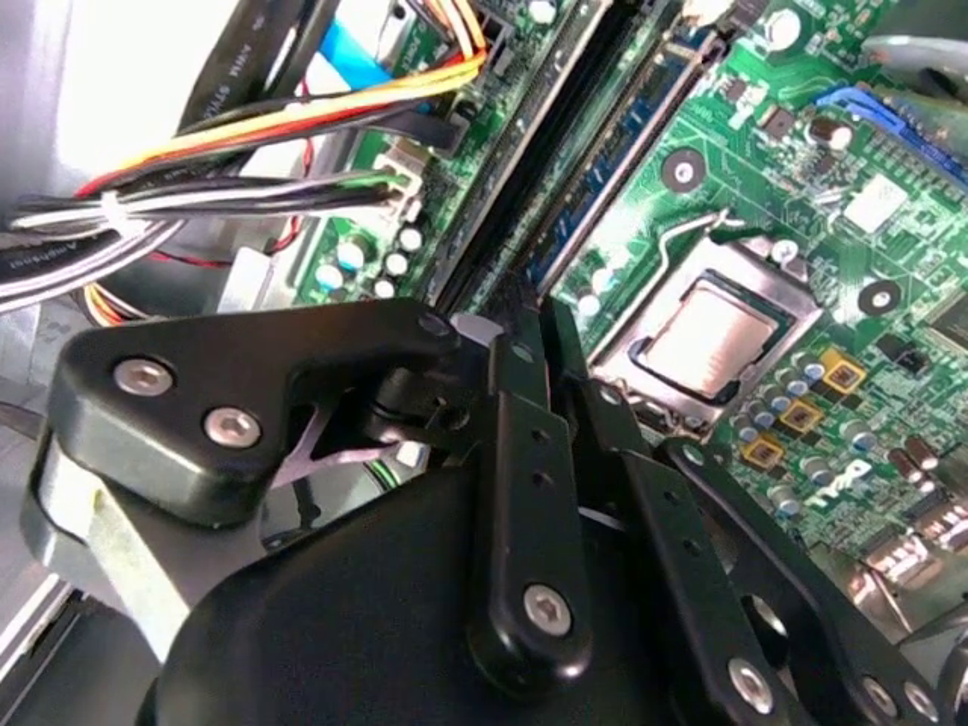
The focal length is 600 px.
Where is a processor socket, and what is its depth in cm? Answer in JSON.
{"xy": [707, 331], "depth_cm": 18.3}
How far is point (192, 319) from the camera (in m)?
0.087
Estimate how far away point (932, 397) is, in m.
0.198
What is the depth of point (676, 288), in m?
0.177
